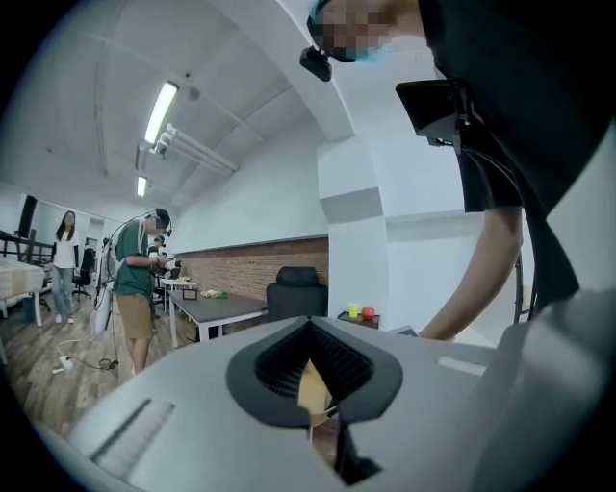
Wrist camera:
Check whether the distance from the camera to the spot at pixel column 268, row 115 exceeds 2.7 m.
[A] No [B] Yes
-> A
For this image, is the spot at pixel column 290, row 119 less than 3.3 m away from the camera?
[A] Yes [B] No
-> A
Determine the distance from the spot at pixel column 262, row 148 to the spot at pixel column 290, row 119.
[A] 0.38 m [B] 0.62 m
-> B
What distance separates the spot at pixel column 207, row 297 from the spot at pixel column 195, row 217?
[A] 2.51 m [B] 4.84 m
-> A
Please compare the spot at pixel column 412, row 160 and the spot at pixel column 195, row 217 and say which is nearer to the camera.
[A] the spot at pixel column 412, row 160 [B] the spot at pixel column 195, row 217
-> A
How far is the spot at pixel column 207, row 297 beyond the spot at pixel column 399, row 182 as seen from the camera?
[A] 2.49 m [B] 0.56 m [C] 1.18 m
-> B
